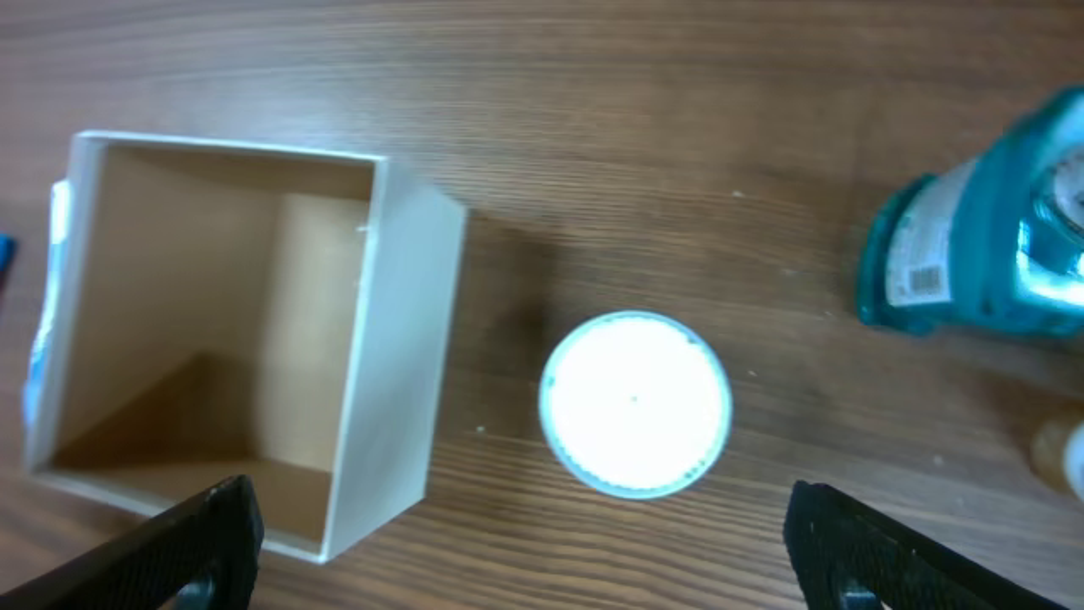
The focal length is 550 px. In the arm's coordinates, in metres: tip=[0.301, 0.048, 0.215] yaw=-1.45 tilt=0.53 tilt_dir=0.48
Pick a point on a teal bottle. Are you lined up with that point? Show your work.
Teal bottle: pixel (973, 261)
Spot straight below the gripper: (604, 410)
Error right in the picture ≈ 0.124 m
Error up in the picture ≈ 0.056 m
Picture right, in the arm's axes = (cos(yaw), sin(yaw)) = (cos(-1.45), sin(-1.45)) = (0.121, -0.993)
Picture up, in the arm's axes = (-sin(yaw), cos(yaw)) = (0.993, 0.121)
Move = error right × picture right + error up × picture up = 0.124 × (0.121, -0.993) + 0.056 × (0.993, 0.121) = (0.071, -0.116) m
Goal = tip + move = (0.301, 0.048) + (0.071, -0.116) = (0.372, -0.068) m
Distance to move = √(0.071² + (-0.116)²) = 0.136 m
Lined up (within 0.02 m)? 0.136 ≥ 0.02, so no
